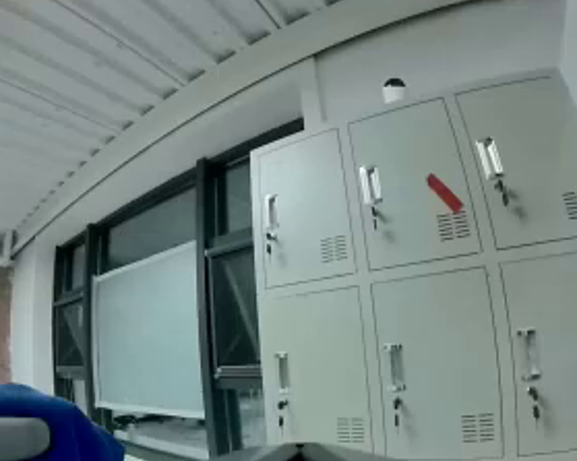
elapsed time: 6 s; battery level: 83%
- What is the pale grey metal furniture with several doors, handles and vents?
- A set of lockers
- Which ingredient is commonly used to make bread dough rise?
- Yeast
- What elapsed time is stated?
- The stated elapsed time is 6 seconds.
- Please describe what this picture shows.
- The picture shows a tilted view of a room with pale grey metal lockers, dark-framed windows, a whitish panel in front of the windows, a ribbed ceiling, and some blue material in the lower left corner.
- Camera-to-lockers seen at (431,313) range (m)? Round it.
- approx. 0.6 m
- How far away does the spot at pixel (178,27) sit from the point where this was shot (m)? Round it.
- approx. 1.6 m
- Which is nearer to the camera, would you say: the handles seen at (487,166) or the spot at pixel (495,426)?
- the spot at pixel (495,426)
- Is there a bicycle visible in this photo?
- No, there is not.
